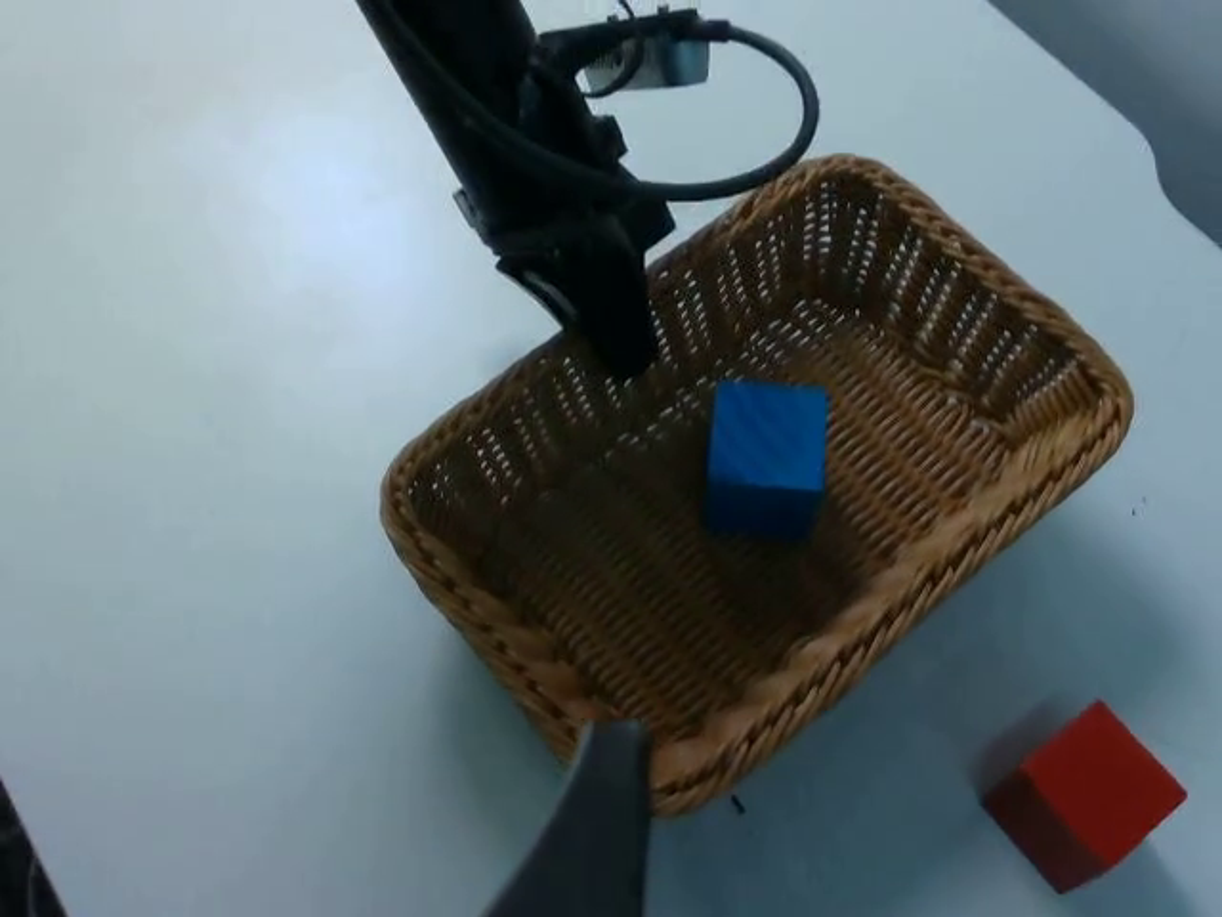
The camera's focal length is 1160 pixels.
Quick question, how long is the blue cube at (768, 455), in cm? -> Approx. 7.1 centimeters.
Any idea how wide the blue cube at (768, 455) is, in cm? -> Approx. 5.0 centimeters.
